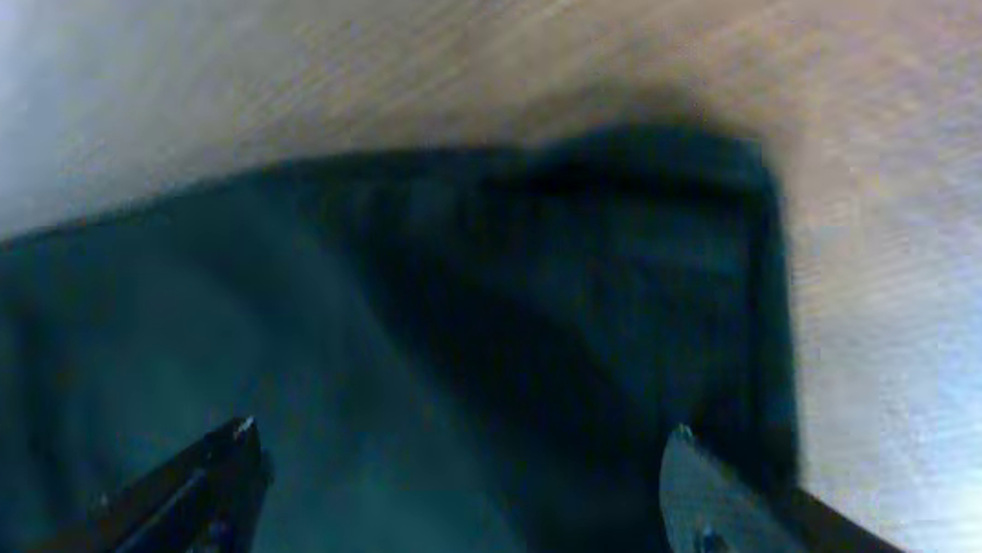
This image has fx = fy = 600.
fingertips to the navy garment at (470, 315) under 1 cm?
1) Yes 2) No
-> 2)
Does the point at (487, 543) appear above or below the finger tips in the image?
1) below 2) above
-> 1)
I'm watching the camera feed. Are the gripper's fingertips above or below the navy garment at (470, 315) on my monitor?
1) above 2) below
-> 2)
